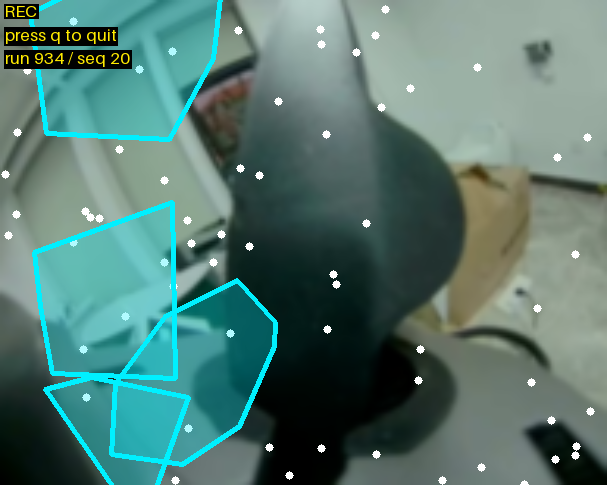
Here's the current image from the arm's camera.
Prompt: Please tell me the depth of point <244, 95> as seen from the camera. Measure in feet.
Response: Somewhere near 4 feet.

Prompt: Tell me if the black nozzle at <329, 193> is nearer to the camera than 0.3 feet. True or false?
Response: True

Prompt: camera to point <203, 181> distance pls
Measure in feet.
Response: Around 4 feet.

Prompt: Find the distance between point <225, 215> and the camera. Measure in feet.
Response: Somewhere near 5 feet.

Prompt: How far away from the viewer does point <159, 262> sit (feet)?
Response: Its depth is about 5 feet.

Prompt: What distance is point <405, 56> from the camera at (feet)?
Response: Roughly 4 feet from the viewpoint.

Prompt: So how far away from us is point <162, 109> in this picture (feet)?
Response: 4 feet from the camera.

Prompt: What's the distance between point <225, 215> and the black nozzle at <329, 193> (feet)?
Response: The distance is about 5 feet.

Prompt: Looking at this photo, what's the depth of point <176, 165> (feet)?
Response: It's roughly 5 feet from the lens.

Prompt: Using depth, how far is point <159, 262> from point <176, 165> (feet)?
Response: Looks like 3 feet.

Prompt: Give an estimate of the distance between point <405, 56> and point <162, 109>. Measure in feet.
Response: About 7 feet, straight-line.

